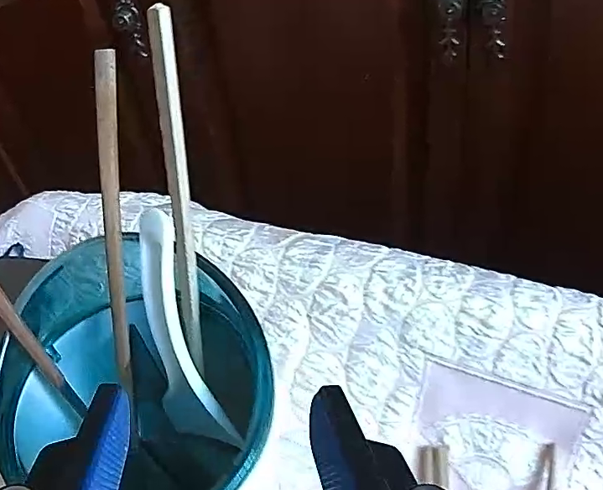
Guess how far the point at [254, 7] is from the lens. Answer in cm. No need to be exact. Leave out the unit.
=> 55
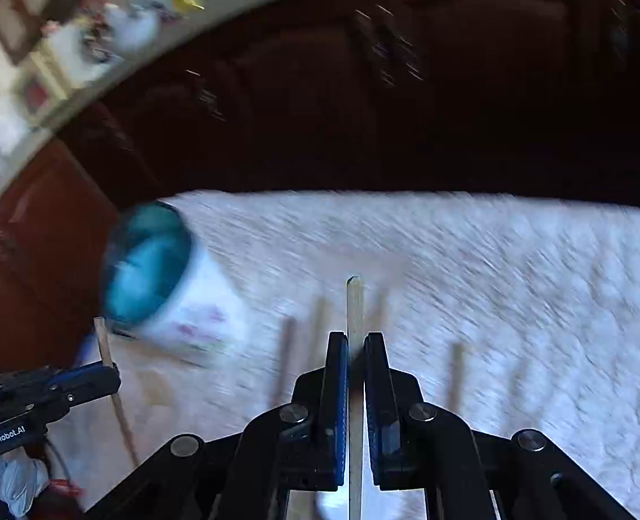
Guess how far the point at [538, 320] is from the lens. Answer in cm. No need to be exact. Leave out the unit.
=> 22
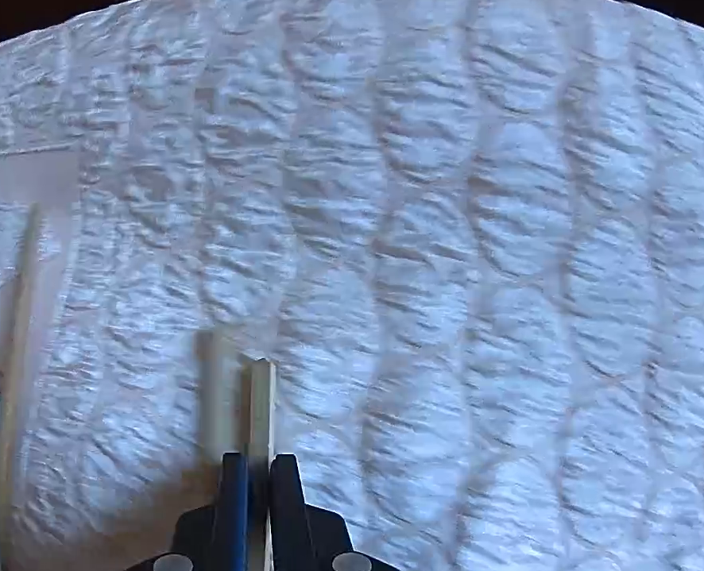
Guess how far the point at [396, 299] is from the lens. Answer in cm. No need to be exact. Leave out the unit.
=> 14
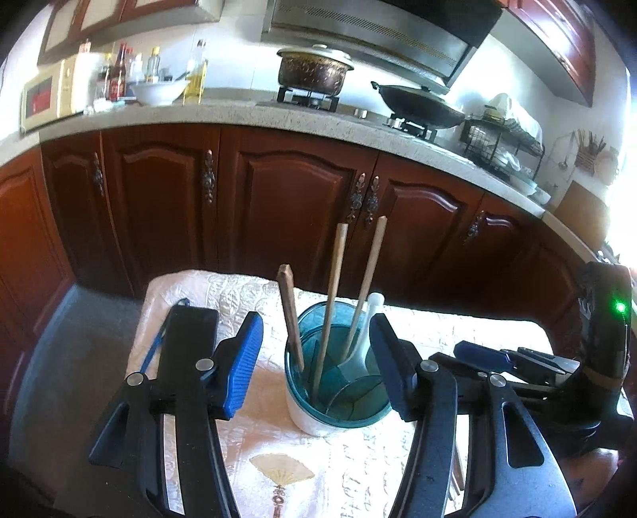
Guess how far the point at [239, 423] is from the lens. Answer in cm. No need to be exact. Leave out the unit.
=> 23
